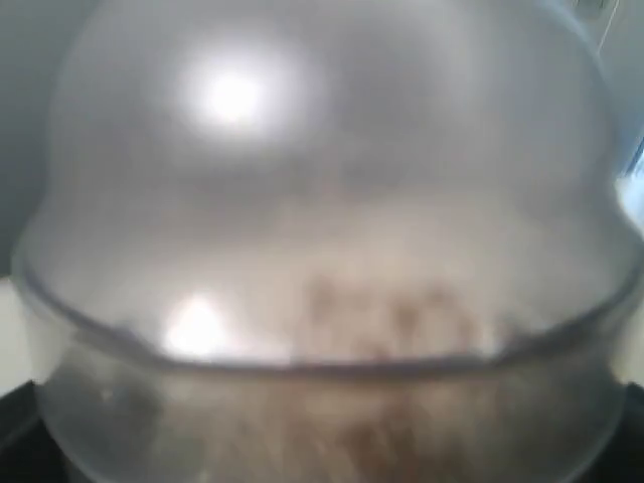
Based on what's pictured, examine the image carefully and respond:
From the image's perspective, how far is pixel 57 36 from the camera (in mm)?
630

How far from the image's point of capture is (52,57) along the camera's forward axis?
0.64 m
